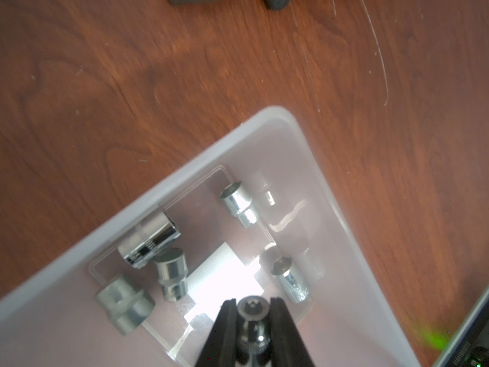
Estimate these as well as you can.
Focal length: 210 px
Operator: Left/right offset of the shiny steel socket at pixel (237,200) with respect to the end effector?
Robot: Left by 1.0 cm
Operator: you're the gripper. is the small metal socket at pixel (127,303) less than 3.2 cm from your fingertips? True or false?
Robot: False
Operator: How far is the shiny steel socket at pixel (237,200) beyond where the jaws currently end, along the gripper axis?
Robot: ~4.5 cm
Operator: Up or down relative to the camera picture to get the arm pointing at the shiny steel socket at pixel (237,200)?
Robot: Up
